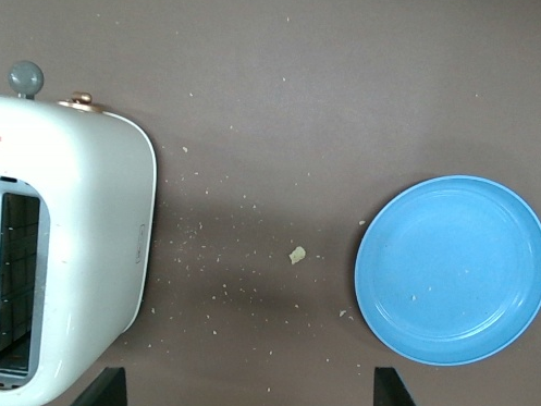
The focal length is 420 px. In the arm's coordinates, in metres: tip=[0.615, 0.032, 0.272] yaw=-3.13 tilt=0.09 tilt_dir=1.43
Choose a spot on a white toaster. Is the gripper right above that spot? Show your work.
White toaster: at (89, 201)
Where the gripper would land: (271, 229)
Error right in the image ~ -0.118 m
Error up in the image ~ 0.052 m
Image right, in the arm's axes = (cos(yaw), sin(yaw)) = (cos(-3.13), sin(-3.13)) = (-1.000, -0.012)
Image up, in the arm's axes = (-sin(yaw), cos(yaw)) = (0.012, -1.000)
Move = error right * image right + error up * image up = -0.118 * (-1.000, -0.012) + 0.052 * (0.012, -1.000) = (0.119, -0.051) m
Goal = tip + move = (0.615, 0.032) + (0.119, -0.051) = (0.734, -0.019) m
Length of the move = sqrt(0.119**2 + (-0.051)**2) = 0.129 m
Lined up (within 0.02 m)? 0.129 >= 0.02, so no
